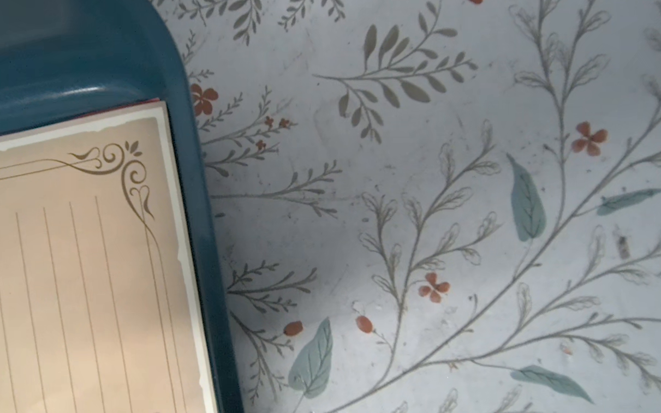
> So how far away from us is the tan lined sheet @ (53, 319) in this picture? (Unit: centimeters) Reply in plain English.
Around 13.3 cm.
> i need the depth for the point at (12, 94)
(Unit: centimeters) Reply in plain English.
It's 13.5 cm away.
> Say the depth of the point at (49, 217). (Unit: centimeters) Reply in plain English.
About 13.6 cm from the camera.
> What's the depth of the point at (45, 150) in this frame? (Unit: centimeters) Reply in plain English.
The point at (45, 150) sits about 13.8 cm away.
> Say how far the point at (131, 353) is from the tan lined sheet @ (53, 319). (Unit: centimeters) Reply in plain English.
It comes to 3.6 cm.
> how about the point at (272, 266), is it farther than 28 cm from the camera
no
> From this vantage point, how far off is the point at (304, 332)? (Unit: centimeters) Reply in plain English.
Somewhere near 16.0 cm.
